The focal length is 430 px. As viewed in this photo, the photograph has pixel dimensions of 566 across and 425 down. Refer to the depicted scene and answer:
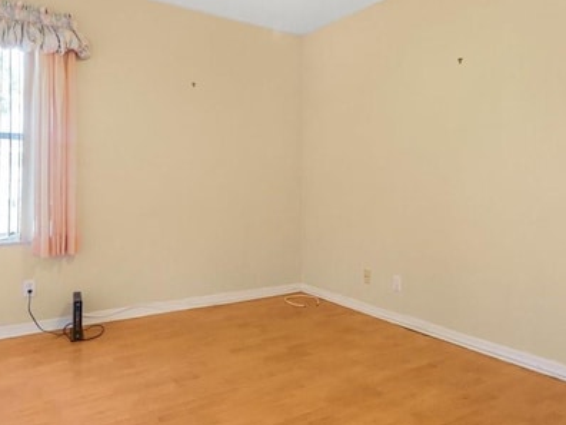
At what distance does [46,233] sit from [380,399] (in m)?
2.51

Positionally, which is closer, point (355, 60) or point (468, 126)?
point (468, 126)

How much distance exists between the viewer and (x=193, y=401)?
2.25m

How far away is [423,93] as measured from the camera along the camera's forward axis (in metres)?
3.36

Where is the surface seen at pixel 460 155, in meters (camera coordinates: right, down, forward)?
(1.28, -0.42, 3.13)

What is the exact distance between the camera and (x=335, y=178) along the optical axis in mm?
4199

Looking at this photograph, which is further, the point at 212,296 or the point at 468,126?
the point at 212,296

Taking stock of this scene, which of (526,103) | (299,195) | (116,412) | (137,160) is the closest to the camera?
(116,412)

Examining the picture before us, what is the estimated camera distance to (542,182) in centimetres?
270

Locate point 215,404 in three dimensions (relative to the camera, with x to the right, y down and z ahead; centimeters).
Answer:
(-35, 98, 223)

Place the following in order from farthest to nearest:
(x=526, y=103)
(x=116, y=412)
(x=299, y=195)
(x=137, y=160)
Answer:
(x=299, y=195) > (x=137, y=160) > (x=526, y=103) > (x=116, y=412)

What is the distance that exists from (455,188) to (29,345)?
322cm

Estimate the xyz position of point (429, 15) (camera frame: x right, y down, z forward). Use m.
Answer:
(1.13, -1.53, 3.27)

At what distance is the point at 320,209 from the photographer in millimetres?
4386

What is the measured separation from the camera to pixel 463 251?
3140 millimetres

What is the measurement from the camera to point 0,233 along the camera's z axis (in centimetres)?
302

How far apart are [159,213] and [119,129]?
795 millimetres

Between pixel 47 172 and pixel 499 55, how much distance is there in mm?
3275

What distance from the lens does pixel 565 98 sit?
258cm

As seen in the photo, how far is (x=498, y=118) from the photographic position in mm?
2902

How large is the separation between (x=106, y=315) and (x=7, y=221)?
1055mm

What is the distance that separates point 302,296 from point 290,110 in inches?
76.3

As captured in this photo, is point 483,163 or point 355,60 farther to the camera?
point 355,60
